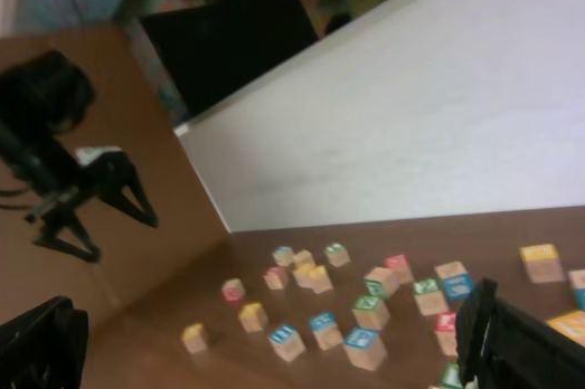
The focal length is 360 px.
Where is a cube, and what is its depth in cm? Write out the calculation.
Pixel: (365, 349)
Endpoints: (348, 356), (382, 342)
Size in the image = √((382 − 348)² + (356 − 342)²) = 37 px
Actual size ≈ 4.2 cm
Distance = focal length × actual size ÷ size in the image = 360 × 4.2 ÷ 37 = 40.9 cm
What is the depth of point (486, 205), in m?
0.602
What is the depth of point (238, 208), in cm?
111.9
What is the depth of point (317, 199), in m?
0.869
